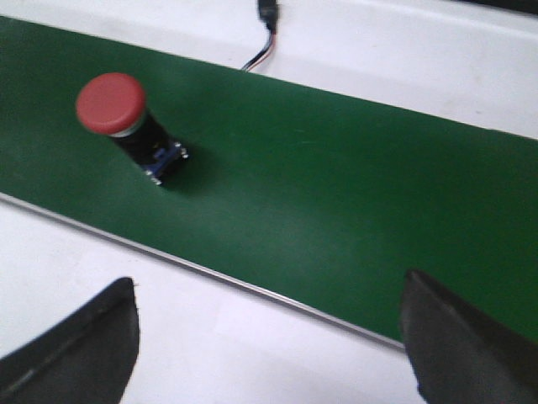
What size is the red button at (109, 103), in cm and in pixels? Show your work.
Actual size ≈ 3.6 cm
Opposite edges: (77, 114), (144, 92)
Apparent size = sqrt((144 - 77)^2 + (114 - 92)^2) = 71 px
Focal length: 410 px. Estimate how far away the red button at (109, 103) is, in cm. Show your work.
Depth = focal length * actual size / apparent size = 410 * 3.6 / 71 = 20.8 cm
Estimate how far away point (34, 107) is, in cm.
32.7
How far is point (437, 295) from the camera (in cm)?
9.8
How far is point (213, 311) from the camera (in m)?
0.322
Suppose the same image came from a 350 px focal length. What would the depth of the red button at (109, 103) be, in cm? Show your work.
Depth = focal length * actual size / apparent size = 350 * 3.6 / 71 = 17.7 cm
